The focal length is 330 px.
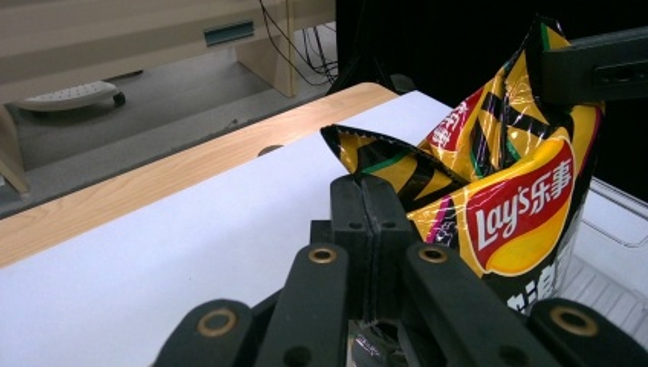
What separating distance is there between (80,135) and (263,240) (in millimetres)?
1533

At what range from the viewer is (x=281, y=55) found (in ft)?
4.849

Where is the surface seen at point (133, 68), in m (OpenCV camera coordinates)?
(-0.692, -0.419, 1.194)

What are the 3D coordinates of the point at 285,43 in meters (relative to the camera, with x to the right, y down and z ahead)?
(-0.179, -0.635, 1.500)

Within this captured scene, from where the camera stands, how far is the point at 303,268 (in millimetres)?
67

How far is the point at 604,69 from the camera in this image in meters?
0.129

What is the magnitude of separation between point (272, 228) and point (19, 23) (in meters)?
1.159

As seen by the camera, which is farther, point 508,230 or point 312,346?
point 508,230

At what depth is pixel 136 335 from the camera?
0.246m

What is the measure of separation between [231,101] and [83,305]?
1.503 metres

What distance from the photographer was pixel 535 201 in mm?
130

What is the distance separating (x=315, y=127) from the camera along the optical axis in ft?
1.565

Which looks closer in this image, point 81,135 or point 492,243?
point 492,243

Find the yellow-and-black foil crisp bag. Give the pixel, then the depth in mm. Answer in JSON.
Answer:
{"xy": [518, 207], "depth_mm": 127}

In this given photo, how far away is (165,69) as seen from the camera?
189.0 cm

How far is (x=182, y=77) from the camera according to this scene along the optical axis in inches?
72.23

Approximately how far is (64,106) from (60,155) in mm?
265

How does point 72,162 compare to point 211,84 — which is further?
point 211,84
